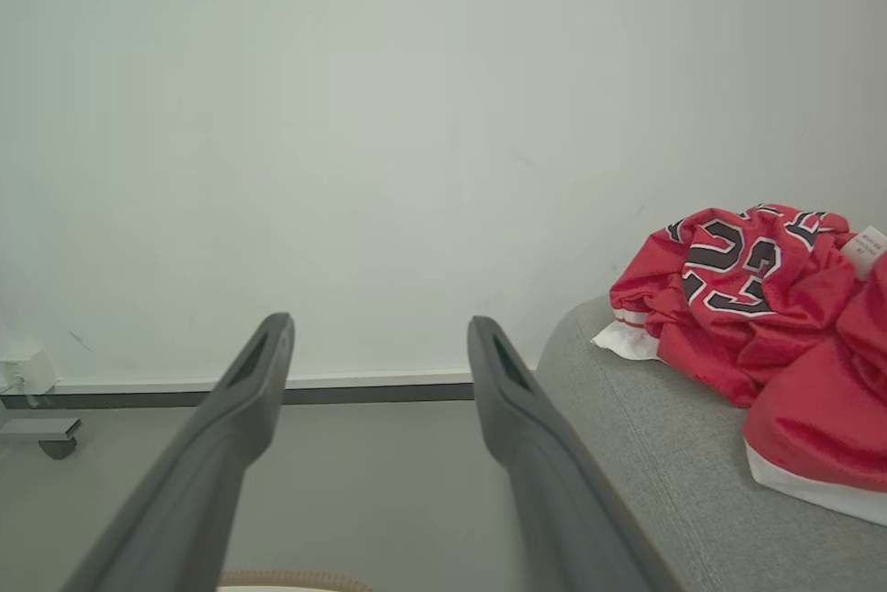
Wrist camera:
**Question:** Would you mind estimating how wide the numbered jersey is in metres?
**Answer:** 0.125 m.

